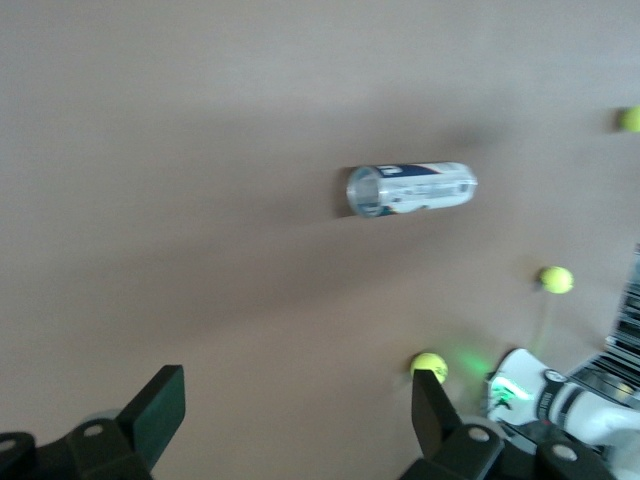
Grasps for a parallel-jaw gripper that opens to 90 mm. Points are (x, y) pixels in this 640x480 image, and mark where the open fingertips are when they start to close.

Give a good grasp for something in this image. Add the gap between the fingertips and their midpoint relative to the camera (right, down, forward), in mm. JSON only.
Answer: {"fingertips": [[415, 213], [419, 157]], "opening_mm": 90, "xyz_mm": [149, -92, 612]}

